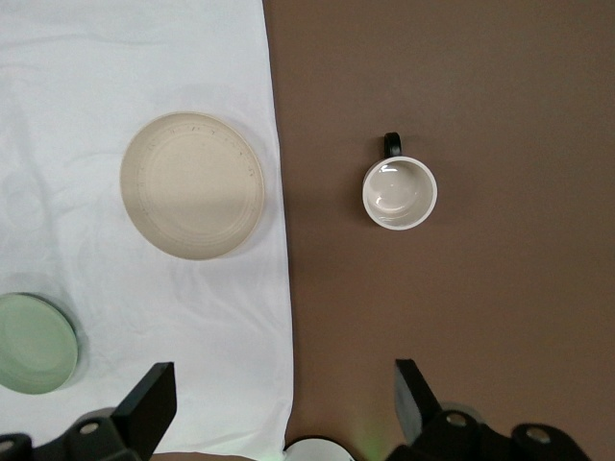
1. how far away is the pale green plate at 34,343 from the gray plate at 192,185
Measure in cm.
~43.5 centimetres
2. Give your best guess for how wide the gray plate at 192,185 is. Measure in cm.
~22.6 centimetres
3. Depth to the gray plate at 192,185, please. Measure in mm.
~576 millimetres
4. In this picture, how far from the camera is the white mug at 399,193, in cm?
~55.9 centimetres
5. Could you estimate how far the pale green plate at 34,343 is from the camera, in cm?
~67.3 centimetres
